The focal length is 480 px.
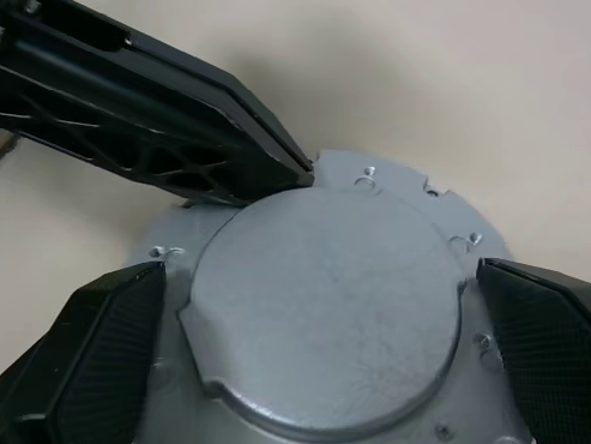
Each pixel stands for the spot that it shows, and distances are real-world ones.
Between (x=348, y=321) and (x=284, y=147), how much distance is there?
4.4 centimetres

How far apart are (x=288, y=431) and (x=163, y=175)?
2.34 inches

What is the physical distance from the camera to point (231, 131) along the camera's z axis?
3.94 inches

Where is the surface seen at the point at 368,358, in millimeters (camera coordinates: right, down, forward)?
(13, 25, 88)

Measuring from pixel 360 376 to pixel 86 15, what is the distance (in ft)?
0.291

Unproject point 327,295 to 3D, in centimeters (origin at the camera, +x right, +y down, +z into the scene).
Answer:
(0.6, 1.5, 9.5)

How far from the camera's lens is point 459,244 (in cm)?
10.9

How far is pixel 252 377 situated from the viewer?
0.278ft

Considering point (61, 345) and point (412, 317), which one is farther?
point (412, 317)

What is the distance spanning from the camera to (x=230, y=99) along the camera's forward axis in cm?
10.4

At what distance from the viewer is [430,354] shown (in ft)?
0.290

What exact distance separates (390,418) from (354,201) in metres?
0.046

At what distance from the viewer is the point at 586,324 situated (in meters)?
0.069

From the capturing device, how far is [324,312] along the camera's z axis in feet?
0.305

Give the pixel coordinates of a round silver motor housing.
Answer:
(452, 411)

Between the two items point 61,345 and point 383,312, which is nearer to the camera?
point 61,345

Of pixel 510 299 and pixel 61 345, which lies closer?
pixel 61 345

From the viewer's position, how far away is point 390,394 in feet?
0.274
